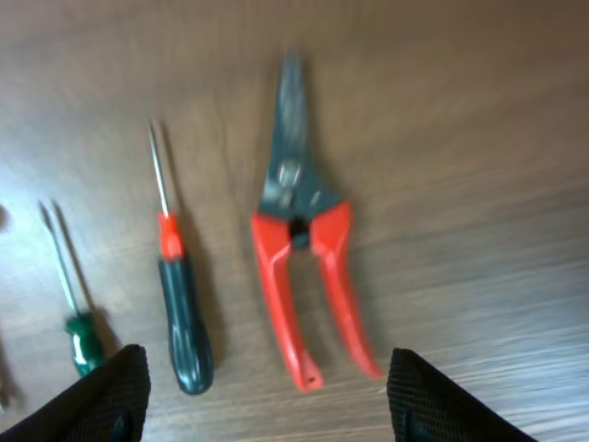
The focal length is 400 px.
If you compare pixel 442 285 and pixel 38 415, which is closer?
pixel 38 415

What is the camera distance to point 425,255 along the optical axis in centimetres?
21.8

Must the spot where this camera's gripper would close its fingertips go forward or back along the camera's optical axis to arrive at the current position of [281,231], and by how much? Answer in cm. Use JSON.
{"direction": "forward", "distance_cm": 10.9}

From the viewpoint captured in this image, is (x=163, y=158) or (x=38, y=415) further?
(x=163, y=158)

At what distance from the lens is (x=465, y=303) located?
0.722 ft

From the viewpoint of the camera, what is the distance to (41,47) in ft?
0.685

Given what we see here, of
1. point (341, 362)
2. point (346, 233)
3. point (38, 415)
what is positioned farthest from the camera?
point (341, 362)

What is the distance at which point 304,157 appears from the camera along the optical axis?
0.675 ft

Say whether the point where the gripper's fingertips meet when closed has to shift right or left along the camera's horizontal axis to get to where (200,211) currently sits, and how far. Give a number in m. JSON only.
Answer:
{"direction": "left", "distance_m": 0.045}

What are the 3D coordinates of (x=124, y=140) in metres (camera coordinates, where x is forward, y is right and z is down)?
(0.213, -0.094, -0.044)

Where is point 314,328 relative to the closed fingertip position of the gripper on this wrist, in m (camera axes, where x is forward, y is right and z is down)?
(0.128, 0.018, 0.025)

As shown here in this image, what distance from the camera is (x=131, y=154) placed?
21.4 cm

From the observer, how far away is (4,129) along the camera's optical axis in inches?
8.40

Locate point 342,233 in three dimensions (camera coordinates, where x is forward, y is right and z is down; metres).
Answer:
(0.201, 0.024, 0.006)

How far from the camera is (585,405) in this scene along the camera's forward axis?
0.738ft

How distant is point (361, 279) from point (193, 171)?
109mm

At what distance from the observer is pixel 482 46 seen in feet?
0.680

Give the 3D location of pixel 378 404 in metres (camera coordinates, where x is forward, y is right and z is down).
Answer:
(0.226, 0.047, 0.103)

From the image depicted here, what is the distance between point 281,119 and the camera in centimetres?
20.7

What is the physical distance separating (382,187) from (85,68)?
0.174 metres

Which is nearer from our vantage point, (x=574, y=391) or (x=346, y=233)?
(x=346, y=233)

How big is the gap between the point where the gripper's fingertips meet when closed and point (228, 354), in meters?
0.140

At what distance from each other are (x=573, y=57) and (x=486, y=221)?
0.092m

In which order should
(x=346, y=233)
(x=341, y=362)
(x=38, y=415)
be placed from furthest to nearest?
1. (x=341, y=362)
2. (x=346, y=233)
3. (x=38, y=415)

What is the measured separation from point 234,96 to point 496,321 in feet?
0.607

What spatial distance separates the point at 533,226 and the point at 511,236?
0.012m

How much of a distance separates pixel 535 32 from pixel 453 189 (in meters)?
0.087
